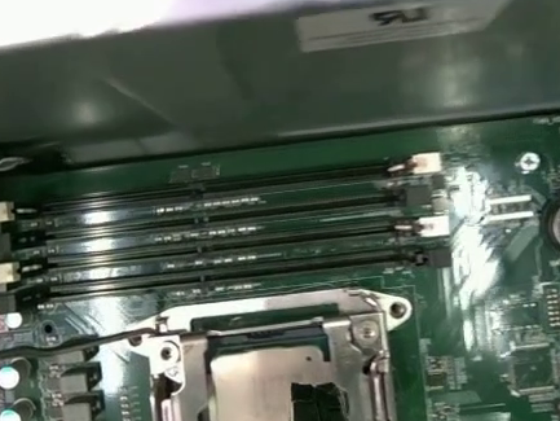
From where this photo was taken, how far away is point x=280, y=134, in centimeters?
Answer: About 17.8 cm from the camera.
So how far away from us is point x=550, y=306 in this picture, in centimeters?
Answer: About 18.2 cm.
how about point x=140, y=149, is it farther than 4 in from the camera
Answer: Yes.
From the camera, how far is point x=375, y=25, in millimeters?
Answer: Around 76 mm.
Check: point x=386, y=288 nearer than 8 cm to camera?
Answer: No.
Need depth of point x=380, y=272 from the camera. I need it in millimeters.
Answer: Approximately 182 mm.
